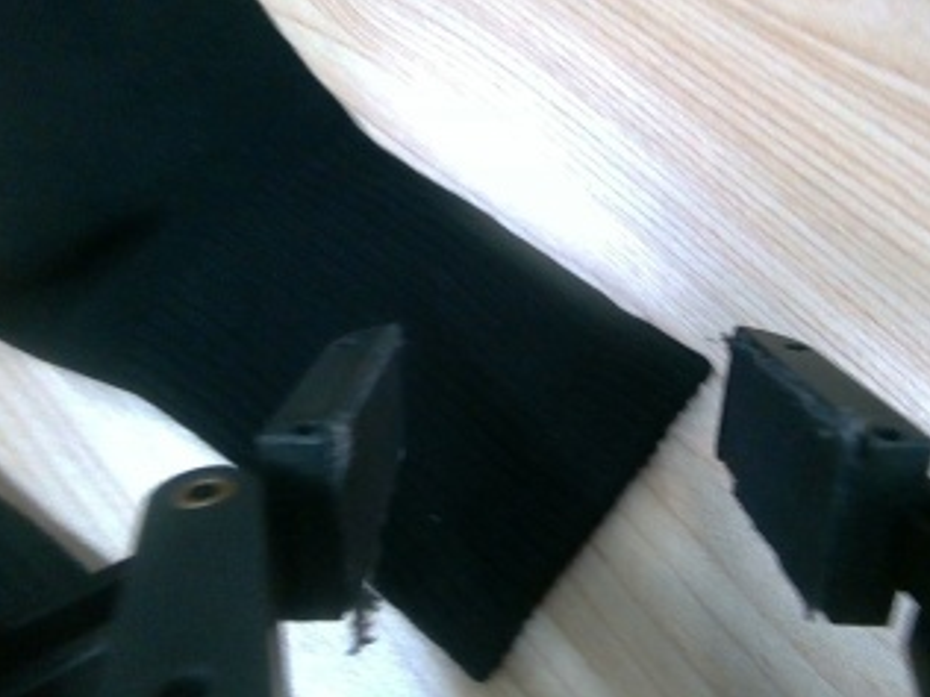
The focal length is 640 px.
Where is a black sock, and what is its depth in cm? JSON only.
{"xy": [198, 230], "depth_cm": 14.0}
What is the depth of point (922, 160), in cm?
14.1
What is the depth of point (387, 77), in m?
0.153
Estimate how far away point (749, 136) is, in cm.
14.5
